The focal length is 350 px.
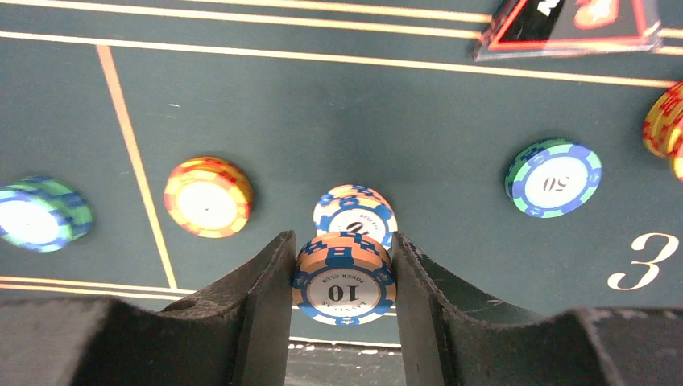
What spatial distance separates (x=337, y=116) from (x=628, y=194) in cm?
15.3

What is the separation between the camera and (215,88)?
15.5cm

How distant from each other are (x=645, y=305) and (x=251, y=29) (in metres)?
0.28

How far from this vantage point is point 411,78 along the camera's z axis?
0.15 metres

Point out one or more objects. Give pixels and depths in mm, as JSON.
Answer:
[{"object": "orange round chip", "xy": [208, 196], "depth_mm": 170}]

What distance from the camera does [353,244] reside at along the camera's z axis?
0.422 ft

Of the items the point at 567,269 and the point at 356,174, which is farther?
the point at 567,269

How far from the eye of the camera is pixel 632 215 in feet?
0.60

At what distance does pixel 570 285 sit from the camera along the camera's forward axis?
212 mm

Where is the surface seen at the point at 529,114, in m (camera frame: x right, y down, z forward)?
(0.081, -0.037, 0.156)

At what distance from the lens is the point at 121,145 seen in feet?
0.56

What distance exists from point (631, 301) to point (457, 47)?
200 mm

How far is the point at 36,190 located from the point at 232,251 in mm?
102

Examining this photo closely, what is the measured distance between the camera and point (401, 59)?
145mm

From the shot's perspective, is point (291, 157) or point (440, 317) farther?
point (291, 157)

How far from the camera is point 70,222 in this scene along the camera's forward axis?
185 millimetres

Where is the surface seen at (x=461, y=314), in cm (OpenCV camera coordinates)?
(2.1, 2.2, 6.4)

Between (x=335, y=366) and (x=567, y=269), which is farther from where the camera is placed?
(x=335, y=366)
